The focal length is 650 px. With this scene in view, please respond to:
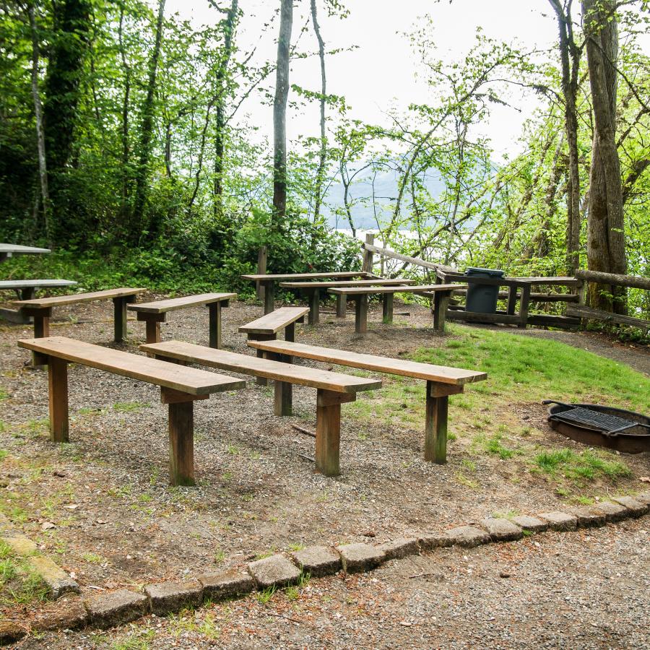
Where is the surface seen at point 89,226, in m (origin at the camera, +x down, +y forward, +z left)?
(-1.81, 12.02, 4.32)

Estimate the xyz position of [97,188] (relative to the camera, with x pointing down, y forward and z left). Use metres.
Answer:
(-2.43, 11.58, 4.03)

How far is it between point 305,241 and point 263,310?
3.18m

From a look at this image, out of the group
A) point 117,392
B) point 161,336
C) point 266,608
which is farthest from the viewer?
point 161,336

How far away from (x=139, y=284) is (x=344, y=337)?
4330 mm

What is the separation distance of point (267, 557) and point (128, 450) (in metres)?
1.58

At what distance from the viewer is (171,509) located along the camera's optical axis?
3.21 m

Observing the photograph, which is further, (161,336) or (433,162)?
(433,162)

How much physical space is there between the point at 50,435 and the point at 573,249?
1115 centimetres

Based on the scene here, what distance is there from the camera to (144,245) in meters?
12.3

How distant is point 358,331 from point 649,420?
151 inches

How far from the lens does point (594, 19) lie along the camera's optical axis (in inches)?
407

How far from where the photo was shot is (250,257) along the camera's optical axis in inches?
483

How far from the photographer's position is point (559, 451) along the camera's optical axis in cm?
466

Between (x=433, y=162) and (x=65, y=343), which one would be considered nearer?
(x=65, y=343)

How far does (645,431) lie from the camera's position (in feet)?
17.4

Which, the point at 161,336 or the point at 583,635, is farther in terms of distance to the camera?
the point at 161,336

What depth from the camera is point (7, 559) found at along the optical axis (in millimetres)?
2492

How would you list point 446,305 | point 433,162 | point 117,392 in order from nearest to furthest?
point 117,392 → point 446,305 → point 433,162

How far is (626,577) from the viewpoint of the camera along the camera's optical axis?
9.92ft

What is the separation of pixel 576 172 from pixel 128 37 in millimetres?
8603

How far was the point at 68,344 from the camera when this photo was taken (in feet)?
14.1

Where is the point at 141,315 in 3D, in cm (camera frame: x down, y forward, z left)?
(-9, 621, 175)
